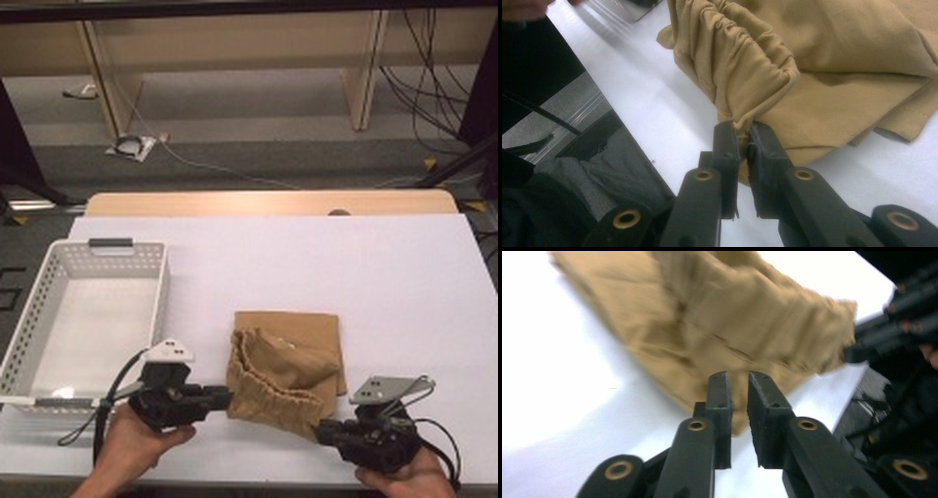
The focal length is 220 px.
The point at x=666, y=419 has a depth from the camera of 16.2 cm.
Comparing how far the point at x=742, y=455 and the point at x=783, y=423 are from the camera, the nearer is the point at x=783, y=423.
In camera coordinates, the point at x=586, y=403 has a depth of 14.7 cm.
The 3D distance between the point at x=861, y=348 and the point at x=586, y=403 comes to 20.2 cm.
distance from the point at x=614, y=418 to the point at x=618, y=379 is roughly 2.9 cm
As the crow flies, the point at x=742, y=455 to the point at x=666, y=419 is 6.4 cm.
